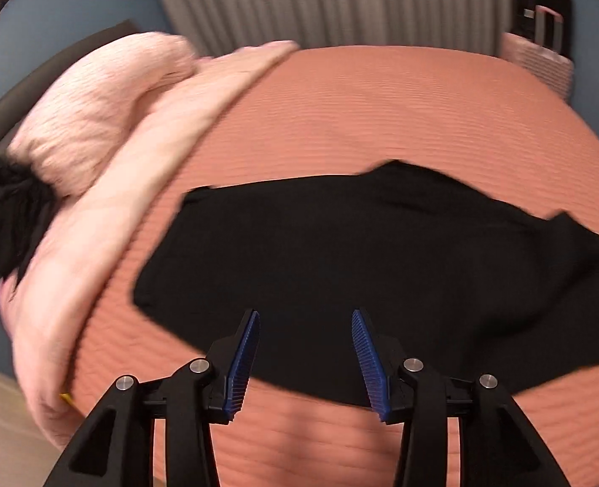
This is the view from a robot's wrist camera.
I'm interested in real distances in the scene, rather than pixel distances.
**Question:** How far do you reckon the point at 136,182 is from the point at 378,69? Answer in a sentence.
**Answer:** My estimate is 72.0 cm.

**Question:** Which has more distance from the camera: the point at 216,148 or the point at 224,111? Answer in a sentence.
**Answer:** My answer is the point at 224,111.

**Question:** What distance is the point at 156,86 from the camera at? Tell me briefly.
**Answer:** Around 74.6 cm.

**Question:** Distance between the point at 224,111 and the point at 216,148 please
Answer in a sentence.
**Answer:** They're about 21.2 cm apart.

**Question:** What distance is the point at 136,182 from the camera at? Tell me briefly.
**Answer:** About 43.5 cm from the camera.

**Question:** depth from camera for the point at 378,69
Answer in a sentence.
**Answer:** I'd estimate 63.6 cm.

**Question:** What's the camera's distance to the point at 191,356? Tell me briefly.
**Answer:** Estimated at 22.9 cm.

